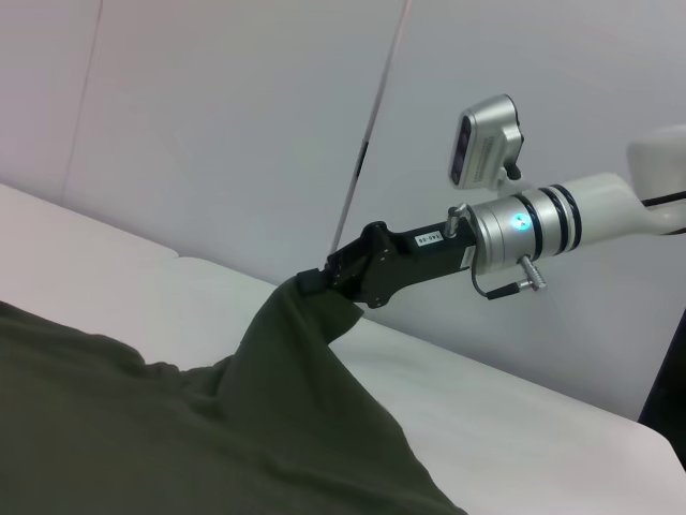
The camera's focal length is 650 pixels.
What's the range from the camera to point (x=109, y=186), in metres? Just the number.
0.881
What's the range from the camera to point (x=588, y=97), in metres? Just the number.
0.708
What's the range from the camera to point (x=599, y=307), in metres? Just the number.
0.745
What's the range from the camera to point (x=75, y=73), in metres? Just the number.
0.869
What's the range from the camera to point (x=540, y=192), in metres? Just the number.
0.541
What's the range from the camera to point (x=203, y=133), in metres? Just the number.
0.834
